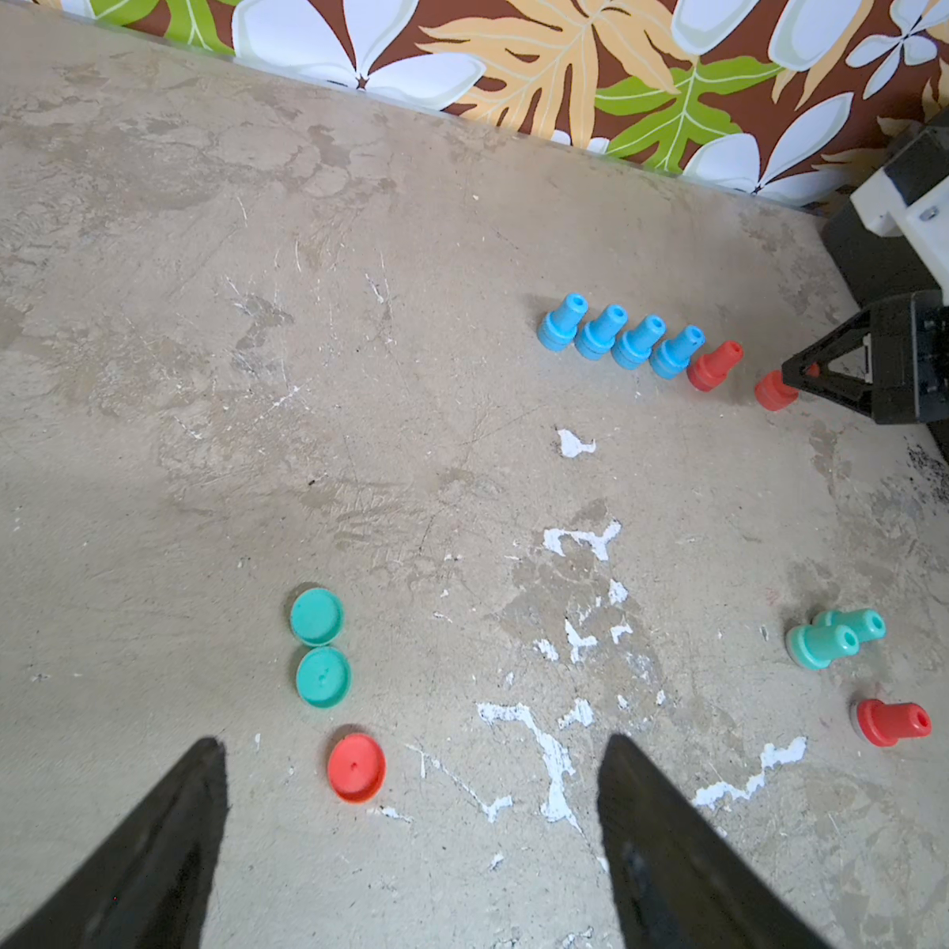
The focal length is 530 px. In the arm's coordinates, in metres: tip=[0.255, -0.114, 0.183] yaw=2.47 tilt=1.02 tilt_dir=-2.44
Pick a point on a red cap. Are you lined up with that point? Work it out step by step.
Red cap: at (357, 765)
Where the gripper would land if lowered vertically: (300, 783)
Offset right in the picture ≈ 0.025 m
Offset up in the picture ≈ 0.007 m
Picture right, in the arm's axes = (cos(yaw), sin(yaw)) = (cos(2.47), sin(2.47)) = (-0.783, 0.622)
Picture up, in the arm's axes = (-sin(yaw), cos(yaw)) = (-0.622, -0.783)
Move = offset right · picture right + offset up · picture up = 0.025 · (-0.783, 0.622) + 0.007 · (-0.622, -0.783) = (-0.024, 0.010) m
New position = tip + move = (0.255, -0.114) + (-0.024, 0.010) = (0.231, -0.104) m
Distance to move = √((-0.024)² + 0.010²) = 0.026 m
Lined up (within 0.02 m)? 0.026 ≥ 0.02, so no
